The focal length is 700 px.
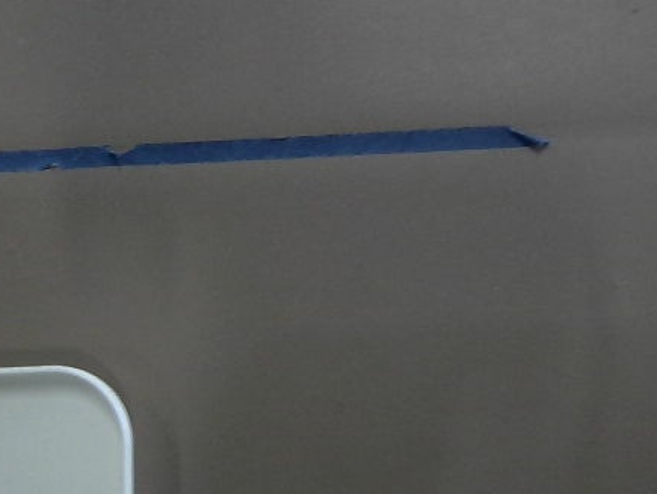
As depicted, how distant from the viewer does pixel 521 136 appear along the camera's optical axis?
30.5 centimetres

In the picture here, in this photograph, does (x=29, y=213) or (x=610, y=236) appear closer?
(x=610, y=236)

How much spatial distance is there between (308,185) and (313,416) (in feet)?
0.334

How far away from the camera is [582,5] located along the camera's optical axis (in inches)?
12.05

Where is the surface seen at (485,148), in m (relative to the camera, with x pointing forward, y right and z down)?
(0.307, 0.069, -0.043)

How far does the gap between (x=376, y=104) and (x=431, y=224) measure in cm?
5.9

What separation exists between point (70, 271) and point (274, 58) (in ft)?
0.447

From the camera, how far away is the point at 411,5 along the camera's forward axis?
0.314 metres

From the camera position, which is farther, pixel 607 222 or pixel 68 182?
pixel 68 182

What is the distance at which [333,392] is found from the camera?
306 millimetres

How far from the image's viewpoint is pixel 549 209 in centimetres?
30.2

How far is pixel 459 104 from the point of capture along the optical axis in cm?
30.9

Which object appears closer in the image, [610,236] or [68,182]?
[610,236]

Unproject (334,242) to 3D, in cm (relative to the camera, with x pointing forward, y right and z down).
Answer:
(31.1, 0.3, -0.2)

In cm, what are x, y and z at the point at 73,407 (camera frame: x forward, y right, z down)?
(31.5, -11.5, 7.2)

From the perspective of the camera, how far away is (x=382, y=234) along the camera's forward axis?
1.013 ft

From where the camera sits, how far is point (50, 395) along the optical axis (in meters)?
0.316

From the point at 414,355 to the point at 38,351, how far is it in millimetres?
172

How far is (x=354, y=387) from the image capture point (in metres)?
0.306

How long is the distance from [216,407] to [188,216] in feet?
0.283

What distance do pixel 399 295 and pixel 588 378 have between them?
3.37 inches
